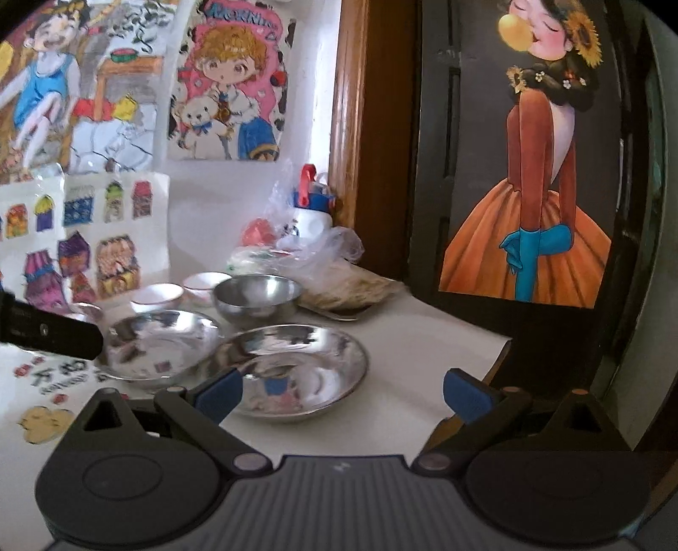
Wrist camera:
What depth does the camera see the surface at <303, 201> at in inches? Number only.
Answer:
23.5
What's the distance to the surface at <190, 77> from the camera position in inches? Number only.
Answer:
16.3
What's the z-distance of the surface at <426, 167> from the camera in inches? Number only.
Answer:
30.0
